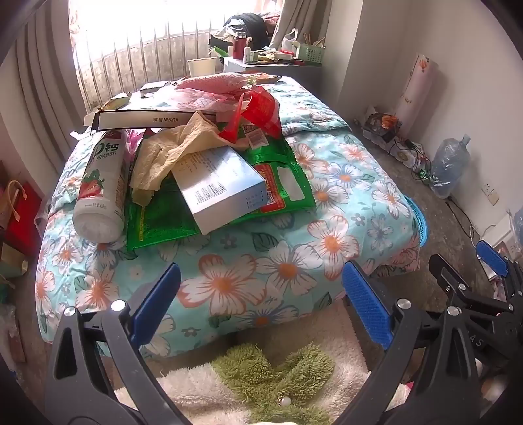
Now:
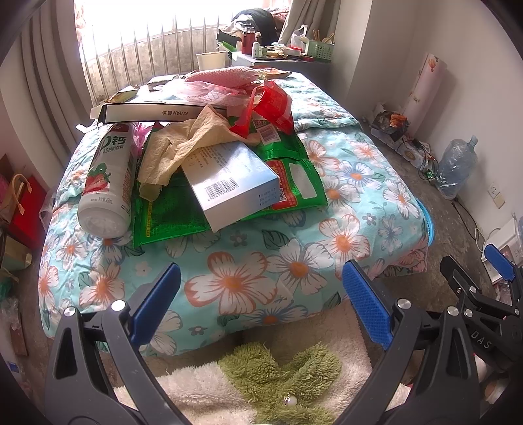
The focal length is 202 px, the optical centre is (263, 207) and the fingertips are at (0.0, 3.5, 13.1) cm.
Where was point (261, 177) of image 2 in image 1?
[248, 181]
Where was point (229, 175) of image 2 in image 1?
[217, 179]
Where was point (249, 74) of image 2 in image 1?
[238, 80]
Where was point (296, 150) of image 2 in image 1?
[284, 154]
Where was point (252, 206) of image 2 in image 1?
[240, 209]
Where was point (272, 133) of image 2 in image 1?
[261, 138]
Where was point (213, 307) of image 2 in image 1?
[205, 308]
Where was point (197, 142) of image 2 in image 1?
[187, 148]
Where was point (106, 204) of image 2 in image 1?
[100, 209]
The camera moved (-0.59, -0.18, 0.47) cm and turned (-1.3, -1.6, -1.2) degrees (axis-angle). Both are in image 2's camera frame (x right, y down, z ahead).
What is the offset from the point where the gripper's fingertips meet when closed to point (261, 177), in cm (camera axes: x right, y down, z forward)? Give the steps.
Match in image 1: (248, 181)
Lens distortion: small
Corrected for the turn = (248, 181) rotated by (1.3, 1.6, 1.2) degrees = (254, 176)
Disparity in x = 254 - 261 = -7 px, too small to triangulate
Estimated depth ≈ 17.4 cm
Right of the camera = (x - centre x) · depth / focal length = (261 - 263) · 17.4 / 202 = -0.2 cm
Down from the camera = (y - centre y) · depth / focal length = (177 - 207) · 17.4 / 202 = -2.6 cm
From the fingertips = (right, down, depth) - fingertips = (-0.2, -2.6, 17.4) - (0.0, 3.5, 13.1) = (-0.2, -6.1, 4.3) cm
Between the fingers? no
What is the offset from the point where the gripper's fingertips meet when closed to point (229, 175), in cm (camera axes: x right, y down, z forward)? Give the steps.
Match in image 1: (217, 179)
Lens distortion: small
Corrected for the turn = (217, 179) rotated by (1.3, 1.6, 1.2) degrees = (223, 174)
Disparity in x = 223 - 229 = -6 px, too small to triangulate
Estimated depth ≈ 17.6 cm
Right of the camera = (x - centre x) · depth / focal length = (229 - 263) · 17.6 / 202 = -3.0 cm
Down from the camera = (y - centre y) · depth / focal length = (175 - 207) · 17.6 / 202 = -2.8 cm
From the fingertips = (right, down, depth) - fingertips = (-3.0, -2.8, 17.6) - (0.0, 3.5, 13.1) = (-3.0, -6.3, 4.5) cm
Between the fingers? no
